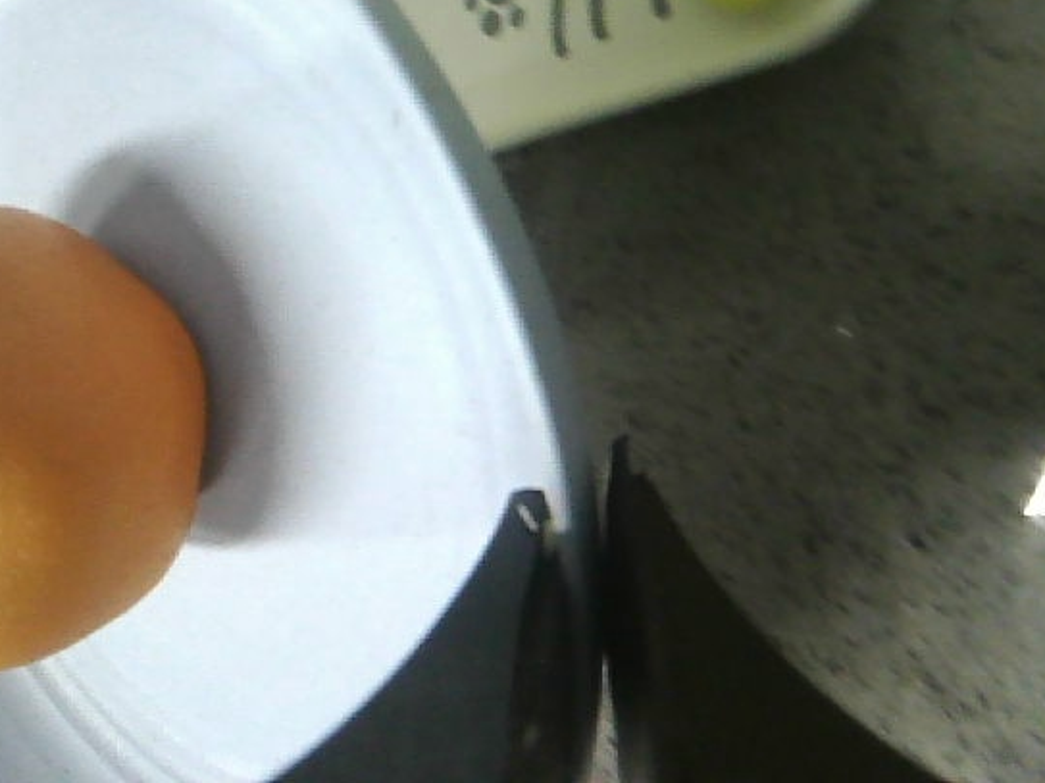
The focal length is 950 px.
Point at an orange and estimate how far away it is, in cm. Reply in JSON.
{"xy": [77, 364], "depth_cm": 14.3}
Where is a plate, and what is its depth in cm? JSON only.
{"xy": [183, 89], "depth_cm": 15.3}
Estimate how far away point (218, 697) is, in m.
0.182
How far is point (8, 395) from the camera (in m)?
0.136
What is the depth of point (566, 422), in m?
0.106
